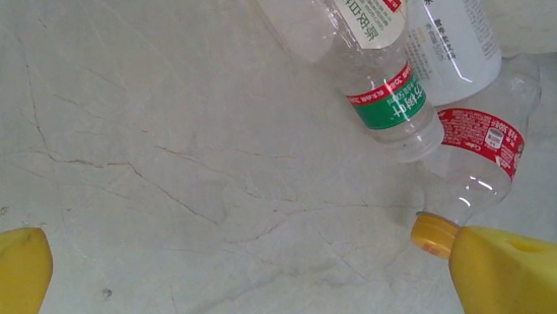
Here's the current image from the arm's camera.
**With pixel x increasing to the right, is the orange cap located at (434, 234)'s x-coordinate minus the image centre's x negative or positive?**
positive

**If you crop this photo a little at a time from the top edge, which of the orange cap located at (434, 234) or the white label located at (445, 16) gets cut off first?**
the white label

